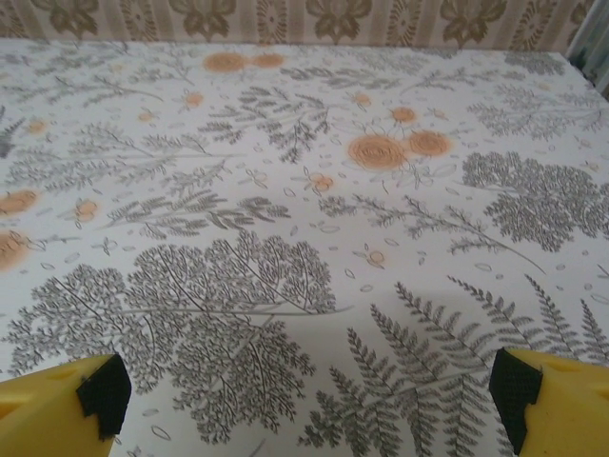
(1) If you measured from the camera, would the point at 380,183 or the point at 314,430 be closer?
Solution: point at 314,430
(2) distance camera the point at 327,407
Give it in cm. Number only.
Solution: 15.6
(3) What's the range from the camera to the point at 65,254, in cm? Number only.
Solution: 20.2
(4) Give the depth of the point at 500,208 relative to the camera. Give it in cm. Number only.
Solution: 23.6
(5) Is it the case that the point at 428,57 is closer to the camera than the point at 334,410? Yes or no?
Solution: no
